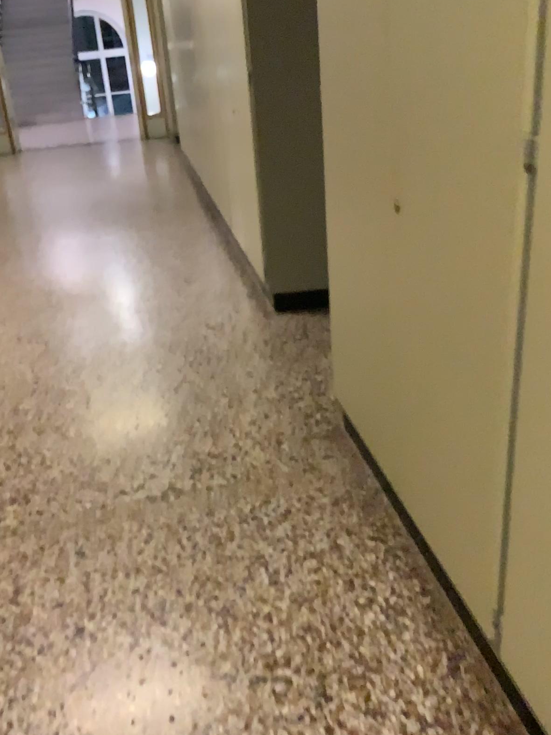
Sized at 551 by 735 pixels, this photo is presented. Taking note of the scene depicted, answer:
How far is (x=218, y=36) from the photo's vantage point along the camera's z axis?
174 inches

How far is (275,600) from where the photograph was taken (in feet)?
6.46

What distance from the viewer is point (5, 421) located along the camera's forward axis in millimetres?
3071

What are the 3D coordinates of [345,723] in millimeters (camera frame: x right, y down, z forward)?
(150, 764, 1603)

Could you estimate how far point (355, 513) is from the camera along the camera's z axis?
2.31 meters

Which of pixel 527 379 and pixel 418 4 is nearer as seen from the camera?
pixel 527 379

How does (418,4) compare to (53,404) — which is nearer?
(418,4)

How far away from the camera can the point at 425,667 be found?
5.68 feet

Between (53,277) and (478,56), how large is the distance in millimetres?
4025

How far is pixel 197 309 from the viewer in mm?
4112

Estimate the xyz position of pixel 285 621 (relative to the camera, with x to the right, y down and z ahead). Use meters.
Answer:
(0.03, 0.65, 1.90)

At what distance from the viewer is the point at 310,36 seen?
10.8ft

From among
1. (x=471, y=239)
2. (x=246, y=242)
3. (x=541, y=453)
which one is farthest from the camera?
(x=246, y=242)

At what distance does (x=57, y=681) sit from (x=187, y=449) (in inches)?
42.9

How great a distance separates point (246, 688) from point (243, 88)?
9.47 feet

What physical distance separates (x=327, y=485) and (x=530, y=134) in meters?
1.53

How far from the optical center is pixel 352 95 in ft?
6.28

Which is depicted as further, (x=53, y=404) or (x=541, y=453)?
(x=53, y=404)

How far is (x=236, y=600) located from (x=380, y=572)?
0.40 meters

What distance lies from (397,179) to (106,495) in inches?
55.6

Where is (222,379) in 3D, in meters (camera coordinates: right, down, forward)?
(-0.23, 0.05, 3.27)

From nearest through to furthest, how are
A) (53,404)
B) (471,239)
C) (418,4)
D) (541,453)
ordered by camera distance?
(541,453)
(471,239)
(418,4)
(53,404)

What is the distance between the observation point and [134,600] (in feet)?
6.60
